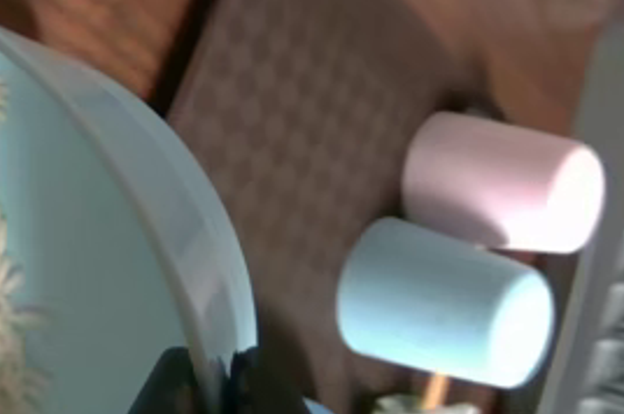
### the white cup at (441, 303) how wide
roughly 2.4 in

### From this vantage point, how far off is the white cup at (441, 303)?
roughly 13.9 in

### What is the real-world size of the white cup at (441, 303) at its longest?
roughly 4.0 in

